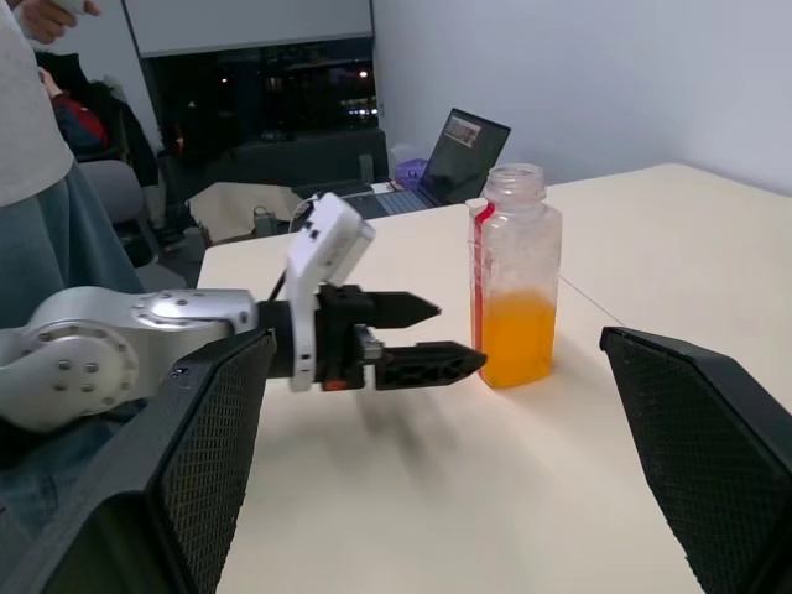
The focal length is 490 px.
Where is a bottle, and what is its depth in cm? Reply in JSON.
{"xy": [515, 232], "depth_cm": 31.6}
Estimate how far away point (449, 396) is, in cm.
35.1
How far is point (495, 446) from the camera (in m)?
0.310
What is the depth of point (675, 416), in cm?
7.8
